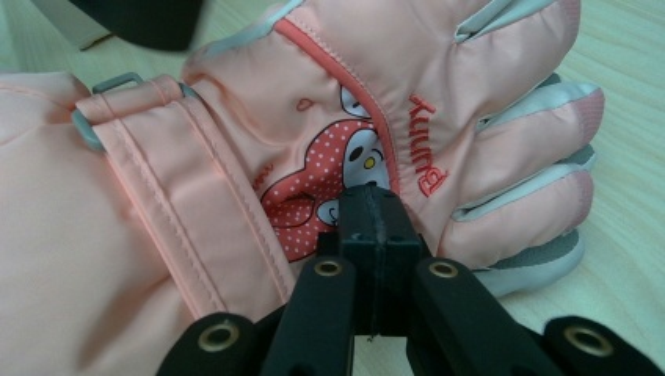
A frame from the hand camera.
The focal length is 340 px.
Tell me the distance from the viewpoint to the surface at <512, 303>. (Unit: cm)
about 12.2 cm
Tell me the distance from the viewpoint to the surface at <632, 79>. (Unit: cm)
about 17.6 cm
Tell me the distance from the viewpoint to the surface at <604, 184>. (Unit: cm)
about 15.1 cm
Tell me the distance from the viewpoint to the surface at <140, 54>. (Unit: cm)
about 24.3 cm
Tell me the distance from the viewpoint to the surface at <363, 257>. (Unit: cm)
about 7.3 cm
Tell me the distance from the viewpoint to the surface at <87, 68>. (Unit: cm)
about 24.3 cm
